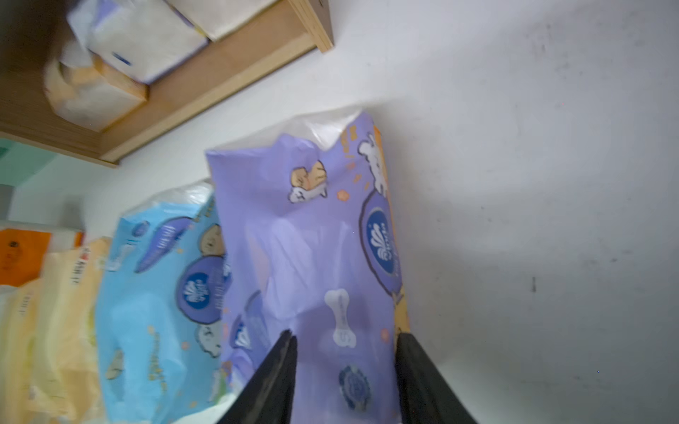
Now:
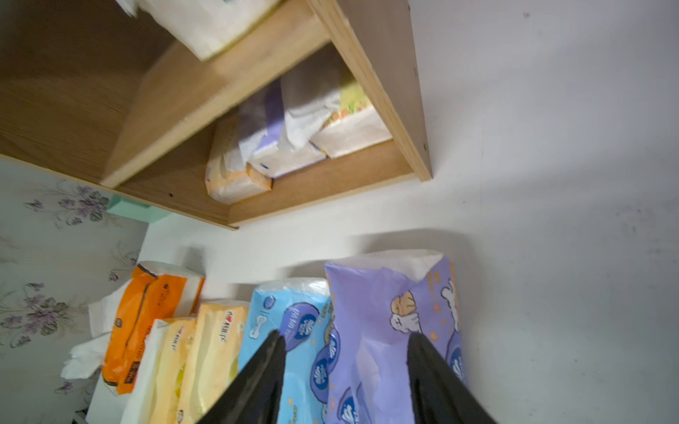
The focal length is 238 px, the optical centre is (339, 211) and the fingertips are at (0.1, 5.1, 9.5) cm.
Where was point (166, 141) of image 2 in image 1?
out of view
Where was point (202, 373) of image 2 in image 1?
[50, 329]
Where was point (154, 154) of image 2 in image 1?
out of view
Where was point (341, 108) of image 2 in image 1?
out of view
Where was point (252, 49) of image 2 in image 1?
out of view
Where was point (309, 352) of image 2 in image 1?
[175, 264]
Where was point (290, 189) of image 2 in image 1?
[169, 95]
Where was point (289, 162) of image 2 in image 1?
[156, 51]
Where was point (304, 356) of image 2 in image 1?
[167, 270]
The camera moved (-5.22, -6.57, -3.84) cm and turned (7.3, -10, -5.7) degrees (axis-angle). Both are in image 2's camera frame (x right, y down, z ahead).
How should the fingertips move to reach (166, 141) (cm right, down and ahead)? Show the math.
In image 1: out of view, so can't triangulate
Depth by eye: about 19.5 cm
Right of the camera: about -14.2 cm
Down from the camera: about -5.3 cm
Offset = (right, down, depth) - fingertips = (-14.2, -5.3, 19.5) - (0.1, 5.1, 9.5) = (-14.3, -10.4, 10.0) cm
If I closed now, would that point be between the fingertips? no
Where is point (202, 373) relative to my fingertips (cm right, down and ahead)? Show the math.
In image 1: (50, 329)
Lens distortion: small
Without the rotation = (50, 329) rotated by (-7.3, 10, 5.7) degrees = (113, 320)
Disparity in x = 113 - 202 = -89 px
Pixels from centre = 113 - 339 = -226 px
Depth = (focal length * move right - pixels from centre * move ahead) / disparity = (238 * (-5.22) - (-226) * (-3.84)) / (-89) = (-1242.36 - 867.84) / (-89) = -2110.2 / (-89) = 23.7 cm
Right of the camera: about -13.7 cm
Down from the camera: about 15.1 cm
Offset = (right, down, depth) - fingertips = (-13.7, 15.1, 23.7) - (0.1, 5.1, 9.5) = (-13.8, 10.0, 14.2) cm
If I closed now, would that point be between the fingertips? no
